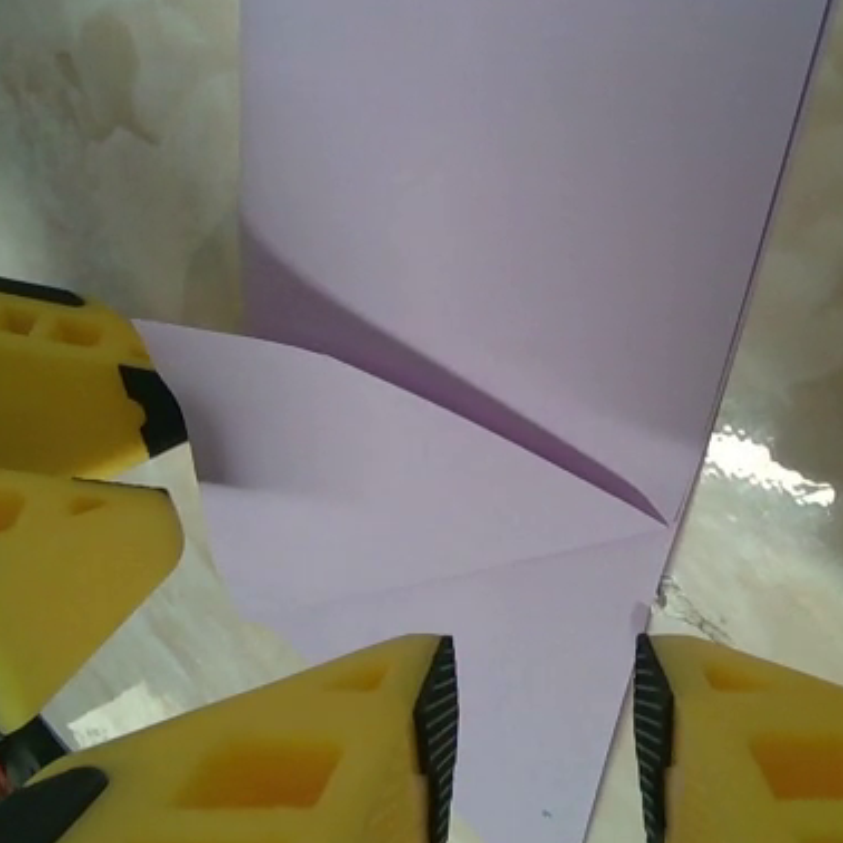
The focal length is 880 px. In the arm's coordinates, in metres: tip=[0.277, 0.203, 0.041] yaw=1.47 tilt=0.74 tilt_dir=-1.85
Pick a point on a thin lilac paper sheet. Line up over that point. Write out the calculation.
Thin lilac paper sheet: pixel (534, 23)
Where the gripper would land: (703, 559)
Gap right in the image ≈ -0.028 m
Gap up in the image ≈ 0.067 m
Image right, in the arm's axes = (cos(yaw), sin(yaw)) = (cos(1.47), sin(1.47)) = (0.101, 0.995)
Image up, in the arm's axes = (-sin(yaw), cos(yaw)) = (-0.995, 0.101)
Move = gap right × image right + gap up × image up = -0.028 × (0.101, 0.995) + 0.067 × (-0.995, 0.101) = (-0.069, -0.021) m
Goal = tip + move = (0.277, 0.203) + (-0.069, -0.021) = (0.208, 0.182) m
Length of the move = √((-0.069)² + (-0.021)²) = 0.072 m
Already lined up (within 0.02 m)? 0.072 ≥ 0.02, so no
